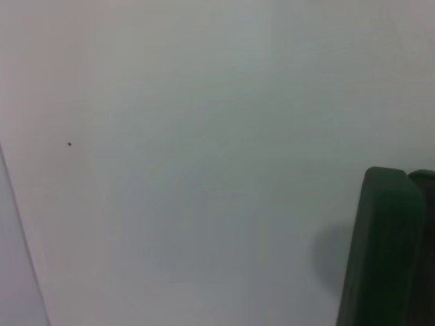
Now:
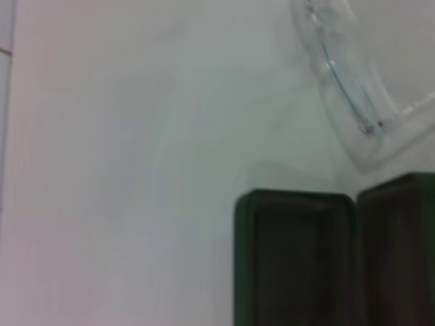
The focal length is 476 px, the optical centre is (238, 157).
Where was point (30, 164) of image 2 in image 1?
out of view
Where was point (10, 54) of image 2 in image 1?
out of view
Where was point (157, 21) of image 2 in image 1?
out of view
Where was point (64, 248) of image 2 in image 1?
[47, 27]
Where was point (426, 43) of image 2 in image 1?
out of view
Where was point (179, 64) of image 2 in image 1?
out of view
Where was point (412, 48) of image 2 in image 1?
out of view
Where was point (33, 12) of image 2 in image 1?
out of view
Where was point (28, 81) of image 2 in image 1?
out of view
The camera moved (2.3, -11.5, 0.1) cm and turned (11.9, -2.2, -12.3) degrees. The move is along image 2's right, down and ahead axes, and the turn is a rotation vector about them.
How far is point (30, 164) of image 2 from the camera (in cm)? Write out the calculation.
In image 1: out of view, so can't triangulate
Depth ≈ 40.5 cm
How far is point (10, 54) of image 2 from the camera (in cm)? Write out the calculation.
In image 1: out of view, so can't triangulate
Depth ≈ 42.0 cm
